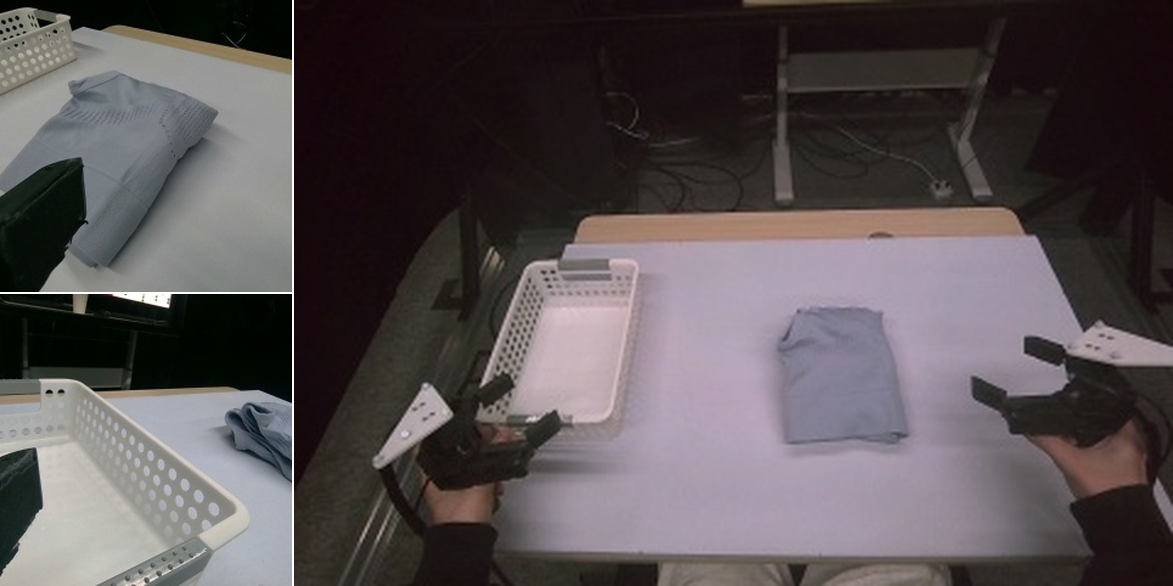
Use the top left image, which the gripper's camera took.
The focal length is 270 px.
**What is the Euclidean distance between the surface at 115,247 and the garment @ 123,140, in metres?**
about 0.096 m

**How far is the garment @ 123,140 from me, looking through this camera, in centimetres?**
about 25.6 cm

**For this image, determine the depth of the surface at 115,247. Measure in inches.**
about 8.2 in

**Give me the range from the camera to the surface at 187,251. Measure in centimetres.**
about 21.2 cm

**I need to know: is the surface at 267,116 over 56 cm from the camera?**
nope

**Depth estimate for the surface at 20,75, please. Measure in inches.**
about 18.8 in

